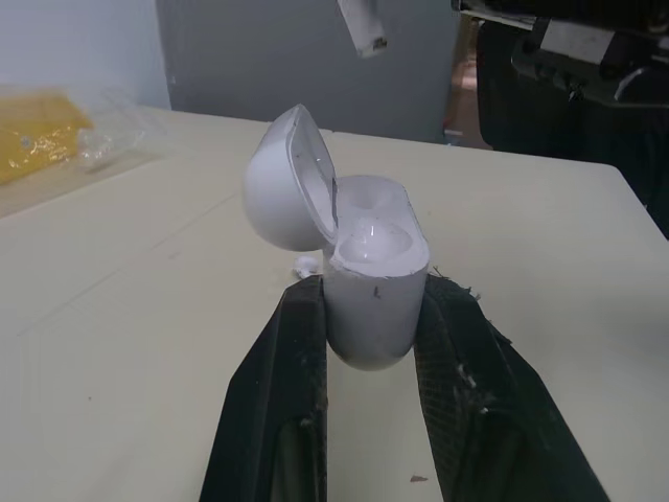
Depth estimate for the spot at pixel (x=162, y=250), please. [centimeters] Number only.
32.2
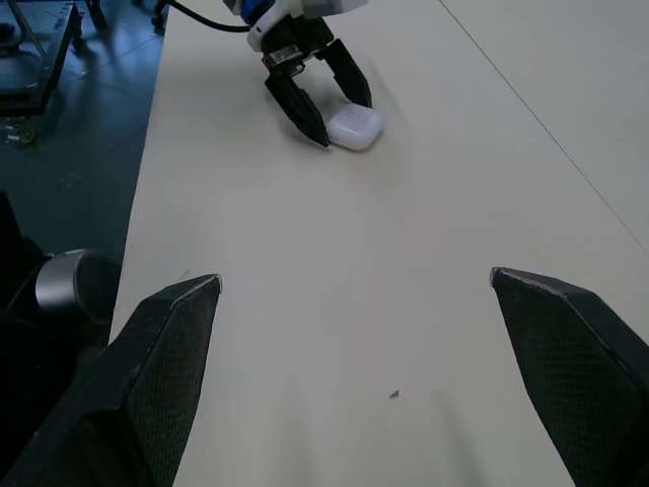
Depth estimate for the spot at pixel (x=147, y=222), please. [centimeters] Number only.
29.6
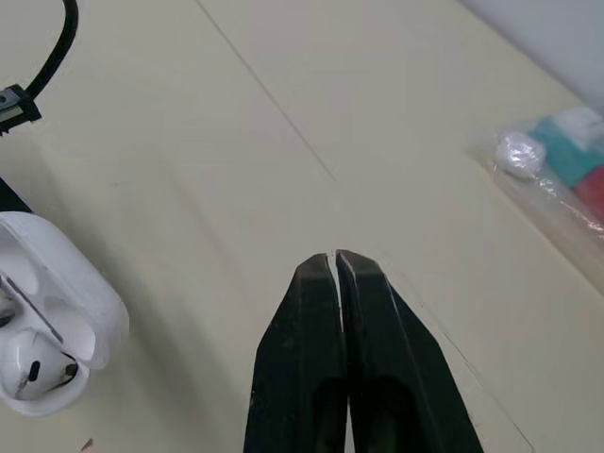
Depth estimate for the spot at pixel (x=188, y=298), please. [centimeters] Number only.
24.3
